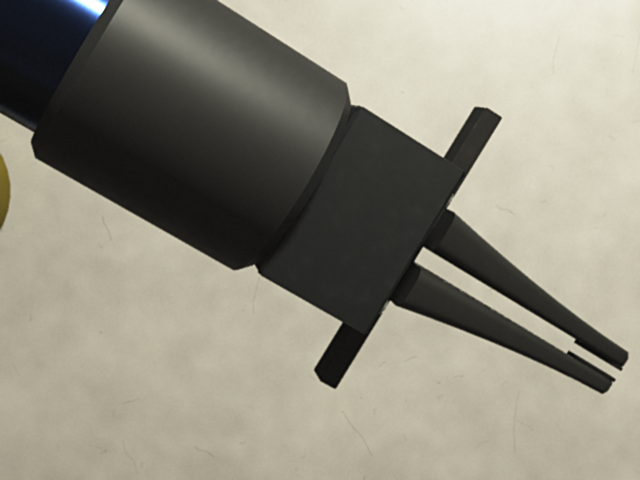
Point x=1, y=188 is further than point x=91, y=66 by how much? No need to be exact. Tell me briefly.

Just about 11 inches.

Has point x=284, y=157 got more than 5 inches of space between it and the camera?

yes

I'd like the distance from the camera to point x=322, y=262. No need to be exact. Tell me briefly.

Maybe 10 inches.

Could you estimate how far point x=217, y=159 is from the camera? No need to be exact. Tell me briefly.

Maybe 10 inches.

